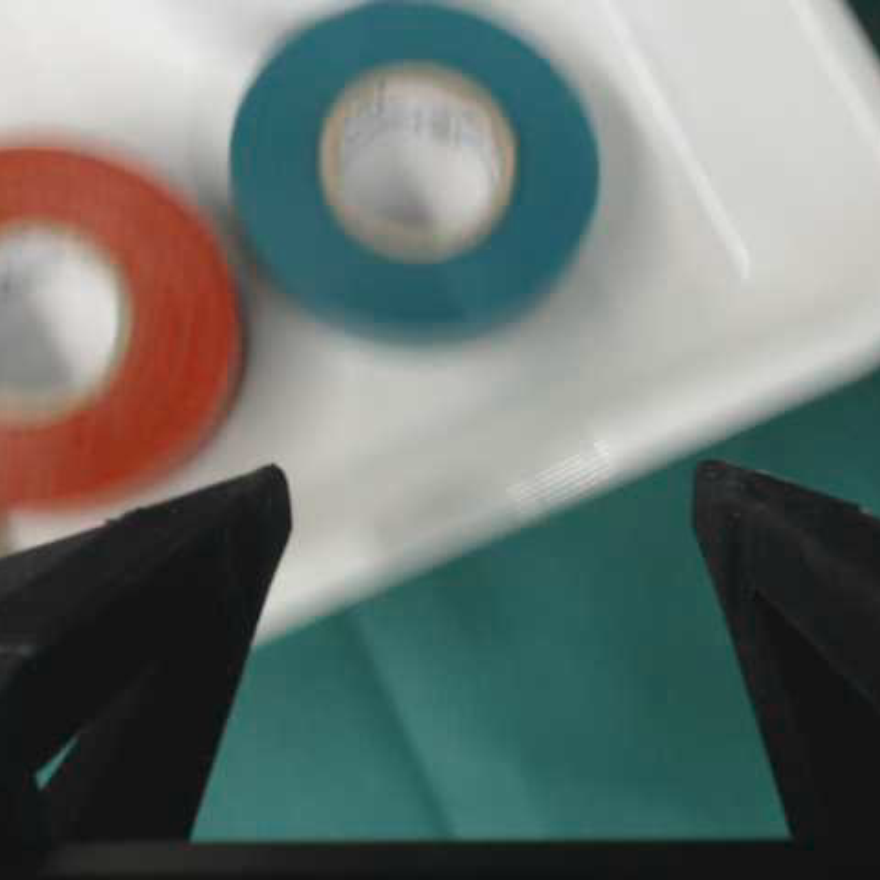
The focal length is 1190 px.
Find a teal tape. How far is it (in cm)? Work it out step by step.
Position in the image: (468, 292)
Endpoints: (231, 167), (596, 167)
Apparent size = 596 - 231 = 365 px
Physical size ≈ 7.0 cm
Distance = focal length * physical size / apparent size = 1190 * 7.0 / 365 = 22.8 cm
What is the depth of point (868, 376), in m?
0.249
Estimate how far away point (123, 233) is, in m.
0.220
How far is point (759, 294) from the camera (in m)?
0.247
